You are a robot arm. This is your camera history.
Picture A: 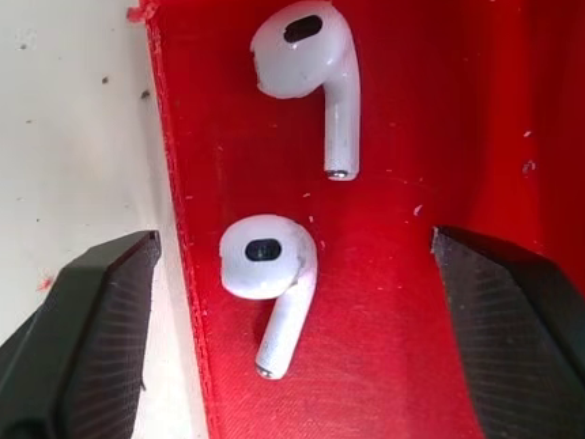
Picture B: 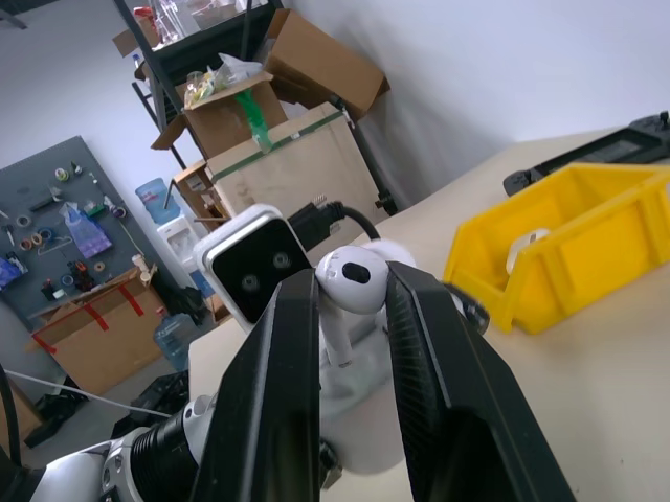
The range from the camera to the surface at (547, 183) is 43.1 centimetres.
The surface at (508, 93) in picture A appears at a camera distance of 11.6 centimetres.
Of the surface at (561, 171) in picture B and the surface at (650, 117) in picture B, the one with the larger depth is the surface at (650, 117) in picture B.
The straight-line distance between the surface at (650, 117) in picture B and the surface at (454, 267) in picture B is 44.2 centimetres.
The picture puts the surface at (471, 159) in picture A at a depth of 11.8 centimetres.
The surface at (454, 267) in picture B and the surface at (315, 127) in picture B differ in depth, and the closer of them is the surface at (454, 267) in picture B.
